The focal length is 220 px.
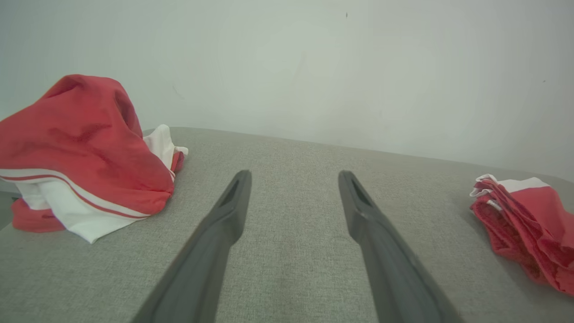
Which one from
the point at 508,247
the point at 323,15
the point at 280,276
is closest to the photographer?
the point at 280,276

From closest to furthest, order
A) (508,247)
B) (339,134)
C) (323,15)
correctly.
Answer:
1. (508,247)
2. (323,15)
3. (339,134)

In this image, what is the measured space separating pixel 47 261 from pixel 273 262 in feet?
0.689

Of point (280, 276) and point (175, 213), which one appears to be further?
point (175, 213)

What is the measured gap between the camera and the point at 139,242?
21.0 centimetres

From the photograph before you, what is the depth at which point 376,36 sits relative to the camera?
49.7 cm

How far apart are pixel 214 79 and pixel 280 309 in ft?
1.791

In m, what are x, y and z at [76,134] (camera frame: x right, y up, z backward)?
(-0.195, 0.034, -0.193)

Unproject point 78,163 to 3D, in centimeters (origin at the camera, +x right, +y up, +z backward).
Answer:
(-19.6, 0.7, -19.6)

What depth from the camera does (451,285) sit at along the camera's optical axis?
0.205 m

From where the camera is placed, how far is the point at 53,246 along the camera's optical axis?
199 mm

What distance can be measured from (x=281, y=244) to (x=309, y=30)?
1.604ft

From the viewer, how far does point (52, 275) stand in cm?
17.7

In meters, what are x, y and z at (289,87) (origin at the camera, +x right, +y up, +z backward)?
(0.006, 0.217, -0.560)

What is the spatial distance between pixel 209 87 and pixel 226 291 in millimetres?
523

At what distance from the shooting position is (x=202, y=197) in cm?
26.7

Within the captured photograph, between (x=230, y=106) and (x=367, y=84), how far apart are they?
0.365 metres

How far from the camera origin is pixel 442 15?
18.53 inches

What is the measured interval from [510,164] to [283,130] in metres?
0.728

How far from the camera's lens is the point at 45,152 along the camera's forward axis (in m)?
0.185

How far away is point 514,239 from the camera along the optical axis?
0.234 metres

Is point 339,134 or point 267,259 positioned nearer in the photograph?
point 267,259
